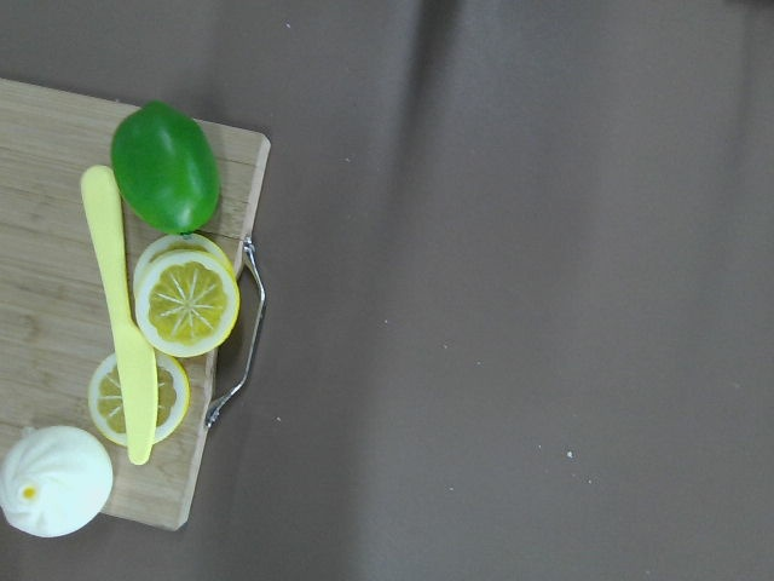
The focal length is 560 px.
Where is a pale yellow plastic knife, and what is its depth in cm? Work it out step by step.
Location: (136, 356)
Edges: (99, 166), (150, 452)
Size in pixels = sqrt((150 - 99)^2 + (452 - 166)^2) = 291 px
Physical size: about 17.0 cm
Depth = focal length * physical size / size in pixels = 560 * 17.0 / 291 = 32.7 cm
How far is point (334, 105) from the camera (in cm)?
35.1
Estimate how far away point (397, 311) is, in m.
0.346
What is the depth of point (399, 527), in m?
0.340
